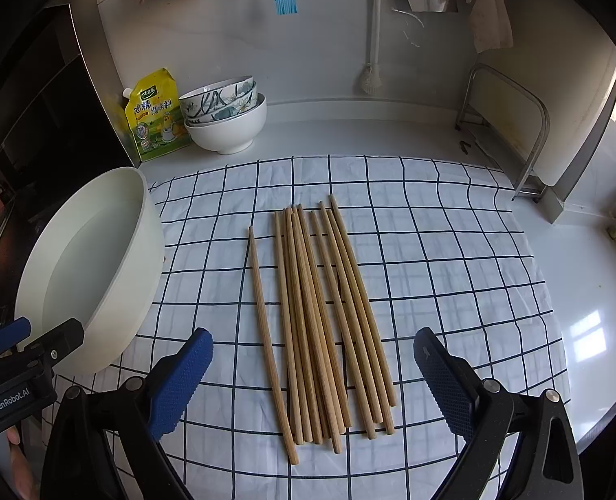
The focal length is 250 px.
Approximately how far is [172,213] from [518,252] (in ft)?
1.507

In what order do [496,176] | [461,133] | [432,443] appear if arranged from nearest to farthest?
[432,443], [496,176], [461,133]

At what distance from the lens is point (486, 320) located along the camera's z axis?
7.65 inches

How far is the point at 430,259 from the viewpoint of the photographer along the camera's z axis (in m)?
0.240

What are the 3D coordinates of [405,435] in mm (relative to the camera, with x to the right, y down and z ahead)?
(78, 146, 148)

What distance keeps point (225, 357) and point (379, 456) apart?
0.511ft

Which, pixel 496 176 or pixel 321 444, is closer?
pixel 321 444

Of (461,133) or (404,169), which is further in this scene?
(461,133)

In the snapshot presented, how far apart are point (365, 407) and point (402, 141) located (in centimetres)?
39.4

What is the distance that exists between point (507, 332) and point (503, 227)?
0.484ft

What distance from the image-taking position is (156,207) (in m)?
0.317

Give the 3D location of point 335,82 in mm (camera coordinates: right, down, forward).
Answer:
(46, -303, 377)

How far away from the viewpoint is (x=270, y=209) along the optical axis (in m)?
0.294

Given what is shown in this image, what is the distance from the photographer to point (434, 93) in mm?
368

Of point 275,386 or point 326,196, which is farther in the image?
point 326,196

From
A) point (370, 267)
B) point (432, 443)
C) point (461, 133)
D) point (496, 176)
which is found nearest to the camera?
point (432, 443)

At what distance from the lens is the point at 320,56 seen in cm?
33.6

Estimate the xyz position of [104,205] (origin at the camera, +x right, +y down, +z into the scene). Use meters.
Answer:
(-0.325, -0.079, 0.298)

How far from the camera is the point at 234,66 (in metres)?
0.339

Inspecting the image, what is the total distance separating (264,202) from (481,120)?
1.594 feet

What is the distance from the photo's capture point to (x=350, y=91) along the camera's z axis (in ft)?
1.278

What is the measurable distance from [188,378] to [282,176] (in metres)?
0.274

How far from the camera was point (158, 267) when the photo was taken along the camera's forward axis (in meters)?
0.233
